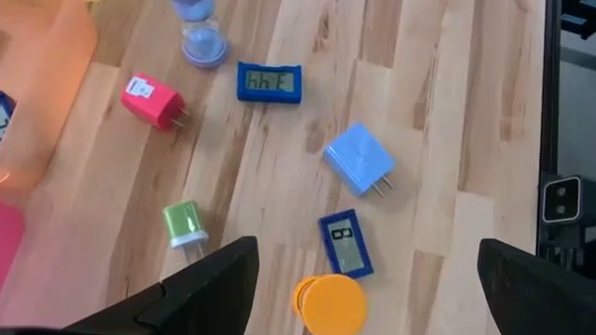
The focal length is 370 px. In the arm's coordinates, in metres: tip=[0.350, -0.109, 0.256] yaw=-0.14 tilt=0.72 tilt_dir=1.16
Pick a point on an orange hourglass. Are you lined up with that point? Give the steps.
Orange hourglass: pixel (330, 305)
Where the gripper would land if lowered vertically: (301, 296)
Gap right in the picture: about 0.019 m
Gap up in the picture: about -0.005 m
Picture right, in the arm's axes = (cos(yaw), sin(yaw)) = (cos(-0.14), sin(-0.14)) = (0.990, -0.140)
Picture up, in the arm's axes = (-sin(yaw), cos(yaw)) = (0.140, 0.990)
Move = gap right * picture right + gap up * picture up = 0.019 * (0.990, -0.140) + (-0.005) * (0.140, 0.990) = (0.018, -0.008) m
Goal = tip + move = (0.350, -0.109) + (0.018, -0.008) = (0.368, -0.117) m
Length of the move = sqrt(0.018^2 + (-0.008)^2) = 0.01970 m
Lined up (within 0.02 m)? 0.01970 < 0.02, so yes
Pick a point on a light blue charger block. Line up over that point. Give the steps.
Light blue charger block: pixel (360, 160)
Where the gripper would land if lowered vertically: (301, 296)
Gap right in the picture: about 0.059 m
Gap up in the picture: about 0.127 m
Picture right, in the arm's axes = (cos(yaw), sin(yaw)) = (cos(-0.14), sin(-0.14)) = (0.990, -0.140)
Picture up, in the arm's axes = (-sin(yaw), cos(yaw)) = (0.140, 0.990)
Move = gap right * picture right + gap up * picture up = 0.059 * (0.990, -0.140) + 0.127 * (0.140, 0.990) = (0.076, 0.117) m
Goal = tip + move = (0.350, -0.109) + (0.076, 0.117) = (0.426, 0.008) m
Length of the move = sqrt(0.076^2 + 0.117^2) = 0.140 m
Lined up already (within 0.02 m)? 0.140 >= 0.02, so no
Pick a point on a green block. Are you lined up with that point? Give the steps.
Green block: pixel (182, 223)
Where the gripper would land if lowered vertically: (301, 296)
Gap right in the picture: about -0.092 m
Gap up in the picture: about 0.062 m
Picture right, in the arm's axes = (cos(yaw), sin(yaw)) = (cos(-0.14), sin(-0.14)) = (0.990, -0.140)
Picture up, in the arm's axes = (-sin(yaw), cos(yaw)) = (0.140, 0.990)
Move = gap right * picture right + gap up * picture up = -0.092 * (0.990, -0.140) + 0.062 * (0.140, 0.990) = (-0.082, 0.074) m
Goal = tip + move = (0.350, -0.109) + (-0.082, 0.074) = (0.268, -0.035) m
Length of the move = sqrt((-0.082)^2 + 0.074^2) = 0.110 m
Lined up (within 0.02 m)? 0.110 >= 0.02, so no
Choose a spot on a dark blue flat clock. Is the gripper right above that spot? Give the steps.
Dark blue flat clock: pixel (346, 245)
Where the gripper would land if lowered vertically: (301, 296)
Gap right in the picture: about 0.050 m
Gap up in the picture: about 0.053 m
Picture right, in the arm's axes = (cos(yaw), sin(yaw)) = (cos(-0.14), sin(-0.14)) = (0.990, -0.140)
Picture up, in the arm's axes = (-sin(yaw), cos(yaw)) = (0.140, 0.990)
Move = gap right * picture right + gap up * picture up = 0.050 * (0.990, -0.140) + 0.053 * (0.140, 0.990) = (0.057, 0.045) m
Goal = tip + move = (0.350, -0.109) + (0.057, 0.045) = (0.407, -0.064) m
Length of the move = sqrt(0.057^2 + 0.045^2) = 0.073 m
Lined up (within 0.02 m)? 0.073 >= 0.02, so no
